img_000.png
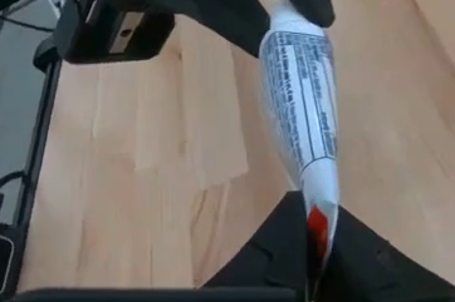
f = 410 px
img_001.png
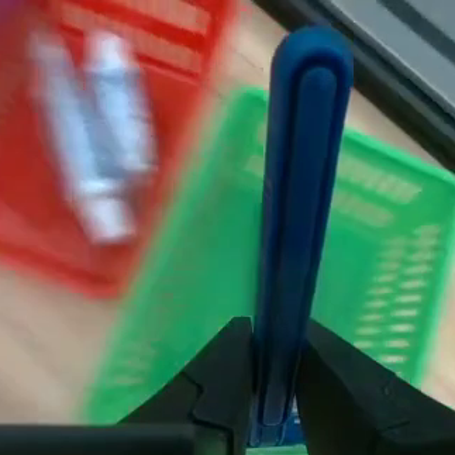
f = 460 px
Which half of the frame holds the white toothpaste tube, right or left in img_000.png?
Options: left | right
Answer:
right
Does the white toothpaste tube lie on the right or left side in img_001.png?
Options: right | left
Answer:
left
